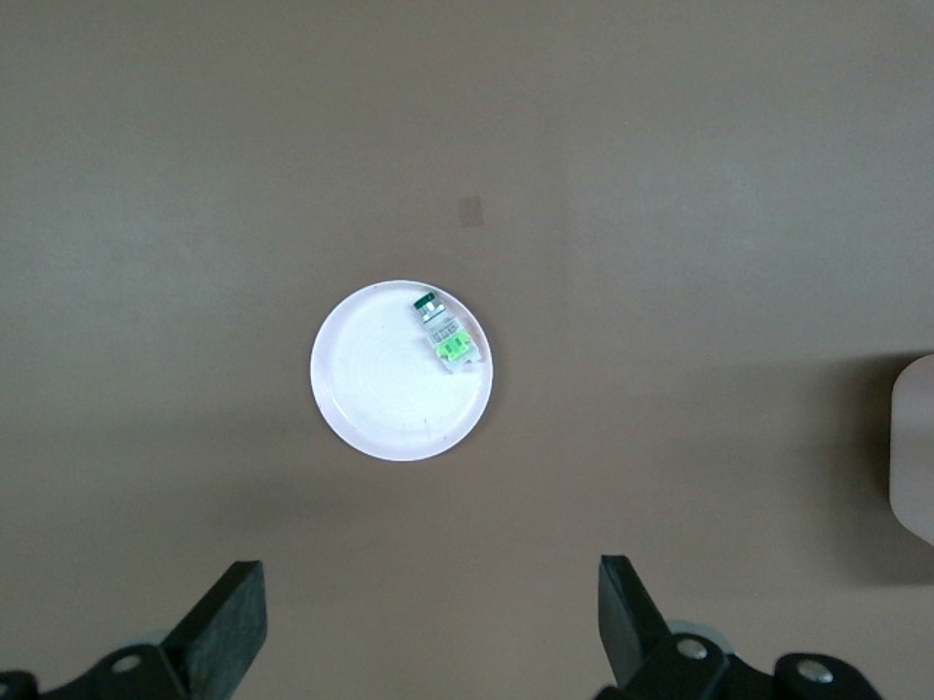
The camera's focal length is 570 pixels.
The range from the camera to the plate at 384,390 is 590 millimeters.
Edge to edge, the plate at 384,390 spans 186 millimeters.
